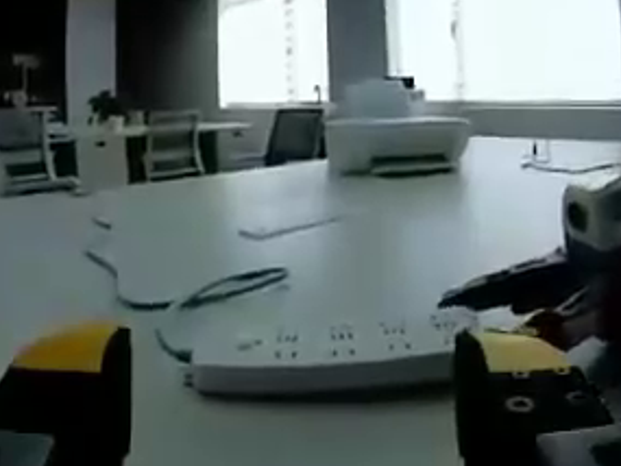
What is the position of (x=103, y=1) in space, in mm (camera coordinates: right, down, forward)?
(-2647, -2822, 4802)

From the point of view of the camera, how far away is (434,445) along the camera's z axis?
26.8 centimetres

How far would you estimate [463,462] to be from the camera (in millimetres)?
247

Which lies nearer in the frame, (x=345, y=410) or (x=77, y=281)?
(x=345, y=410)

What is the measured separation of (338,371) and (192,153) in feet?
11.134

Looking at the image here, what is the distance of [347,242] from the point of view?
2.331 ft

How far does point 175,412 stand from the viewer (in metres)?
0.304

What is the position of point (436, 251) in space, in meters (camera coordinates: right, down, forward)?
(0.181, 0.032, 0.647)

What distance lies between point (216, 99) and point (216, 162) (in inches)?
56.38

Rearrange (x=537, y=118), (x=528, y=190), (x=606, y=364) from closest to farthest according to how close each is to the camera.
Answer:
(x=606, y=364) → (x=528, y=190) → (x=537, y=118)

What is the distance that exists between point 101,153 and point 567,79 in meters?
3.110

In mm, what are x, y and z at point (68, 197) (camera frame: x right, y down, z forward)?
(-585, -63, 1004)

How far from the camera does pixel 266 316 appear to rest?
466mm

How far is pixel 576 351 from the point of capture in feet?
1.119

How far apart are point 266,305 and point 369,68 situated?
122.83 inches

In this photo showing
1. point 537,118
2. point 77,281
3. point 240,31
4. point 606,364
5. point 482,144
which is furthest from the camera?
point 240,31

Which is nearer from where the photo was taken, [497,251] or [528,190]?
[497,251]

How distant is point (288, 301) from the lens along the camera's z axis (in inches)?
19.74

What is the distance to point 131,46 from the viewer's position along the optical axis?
5320mm

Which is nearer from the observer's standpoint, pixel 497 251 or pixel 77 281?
pixel 77 281

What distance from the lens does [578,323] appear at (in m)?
0.286

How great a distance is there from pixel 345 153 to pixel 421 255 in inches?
30.22

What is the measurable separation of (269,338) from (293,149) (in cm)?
286.7
